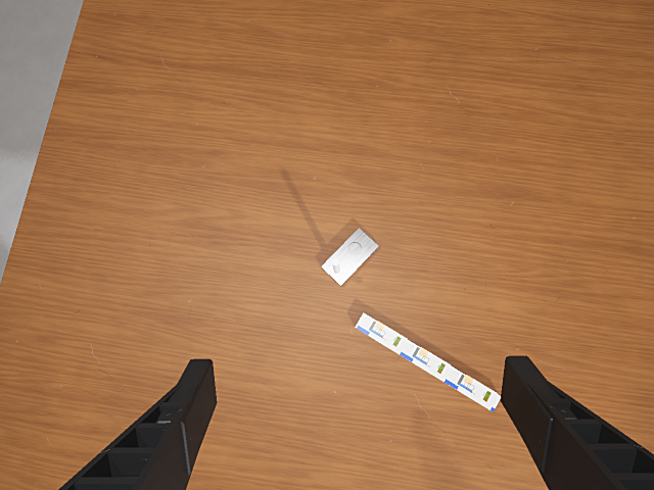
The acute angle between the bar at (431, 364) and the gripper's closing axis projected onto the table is 32 deg.
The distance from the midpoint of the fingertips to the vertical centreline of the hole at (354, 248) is 0.11 metres.
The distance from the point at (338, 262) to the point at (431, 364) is 0.15 metres.
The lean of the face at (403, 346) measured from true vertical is 90 deg.
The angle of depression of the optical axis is 78 deg.
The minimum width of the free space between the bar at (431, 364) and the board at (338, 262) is 0.04 metres.
